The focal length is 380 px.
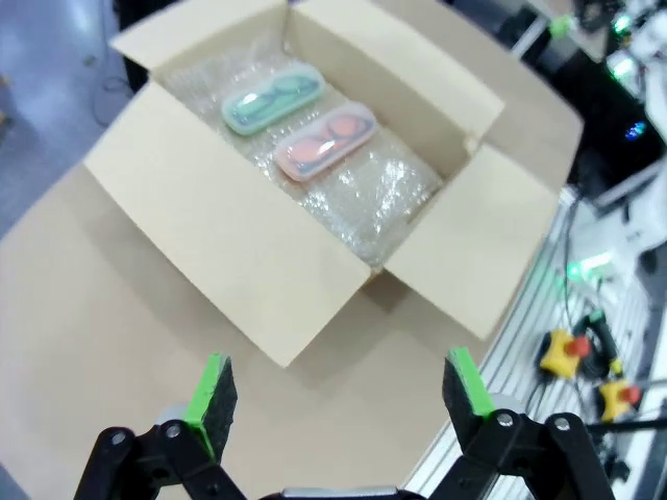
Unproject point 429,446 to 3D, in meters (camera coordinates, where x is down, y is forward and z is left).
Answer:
(0.242, 0.428, -0.123)

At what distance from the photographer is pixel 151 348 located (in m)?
0.385

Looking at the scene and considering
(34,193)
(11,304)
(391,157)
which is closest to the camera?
(11,304)

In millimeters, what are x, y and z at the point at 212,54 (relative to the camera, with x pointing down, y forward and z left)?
(-274, 447, 165)

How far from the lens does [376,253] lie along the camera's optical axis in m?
0.445

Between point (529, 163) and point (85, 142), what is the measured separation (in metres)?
1.560

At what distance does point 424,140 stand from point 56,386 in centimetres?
59.1

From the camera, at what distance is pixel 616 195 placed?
159.5cm

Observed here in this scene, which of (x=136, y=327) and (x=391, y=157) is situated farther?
(x=391, y=157)

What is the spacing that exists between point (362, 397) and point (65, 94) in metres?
1.797

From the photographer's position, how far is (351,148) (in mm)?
509

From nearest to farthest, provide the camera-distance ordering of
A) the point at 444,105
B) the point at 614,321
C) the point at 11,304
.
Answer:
the point at 11,304 → the point at 444,105 → the point at 614,321

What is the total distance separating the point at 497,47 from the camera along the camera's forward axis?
29.82 inches

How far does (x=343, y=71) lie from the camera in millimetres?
529

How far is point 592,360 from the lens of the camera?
0.695 meters

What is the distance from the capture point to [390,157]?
53.7 centimetres

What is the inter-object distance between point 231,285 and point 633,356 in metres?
1.030

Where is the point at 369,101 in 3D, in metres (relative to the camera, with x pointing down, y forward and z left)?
(-0.235, 0.543, -0.055)

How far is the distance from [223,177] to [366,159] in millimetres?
227

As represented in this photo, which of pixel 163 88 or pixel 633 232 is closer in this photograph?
pixel 163 88

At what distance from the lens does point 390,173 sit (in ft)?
1.727

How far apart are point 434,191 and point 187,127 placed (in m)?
0.345

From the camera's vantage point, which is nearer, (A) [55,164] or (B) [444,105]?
(B) [444,105]
